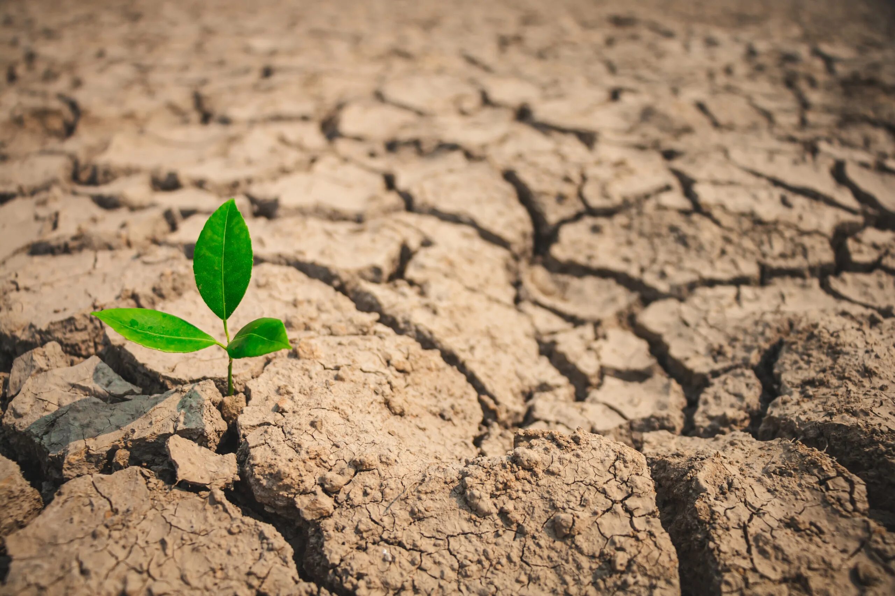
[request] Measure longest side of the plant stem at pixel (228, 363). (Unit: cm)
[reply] Probably 3.4 centimetres.
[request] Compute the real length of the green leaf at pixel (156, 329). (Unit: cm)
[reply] 5.4 centimetres or so.
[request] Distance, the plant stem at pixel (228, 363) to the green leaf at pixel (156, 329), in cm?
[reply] 3.9 centimetres
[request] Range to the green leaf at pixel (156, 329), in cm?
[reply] 24.9 centimetres or so.
